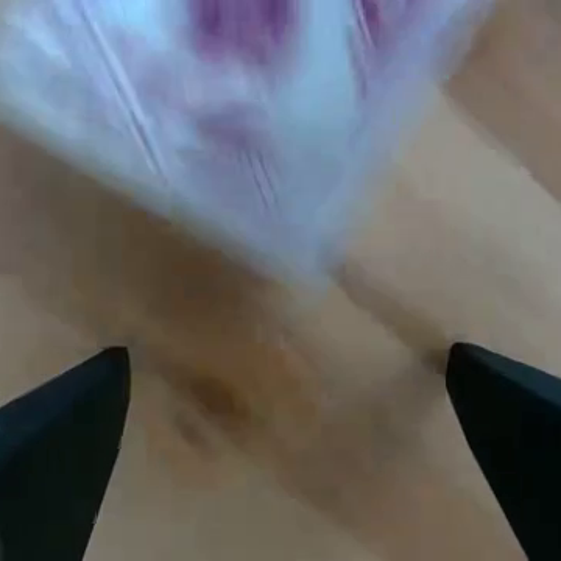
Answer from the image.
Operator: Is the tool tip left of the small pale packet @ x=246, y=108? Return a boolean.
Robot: False
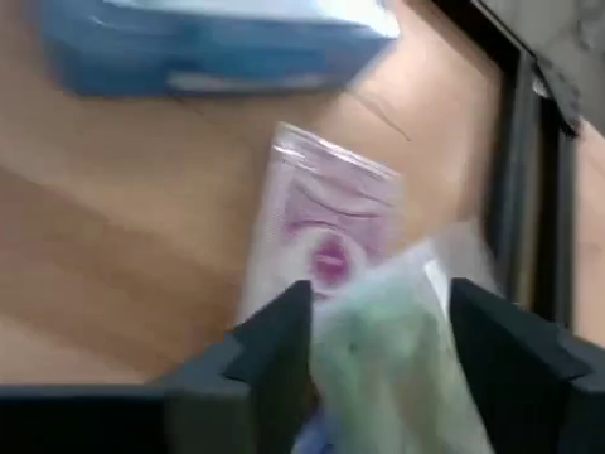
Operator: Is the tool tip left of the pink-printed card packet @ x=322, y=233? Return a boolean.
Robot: False
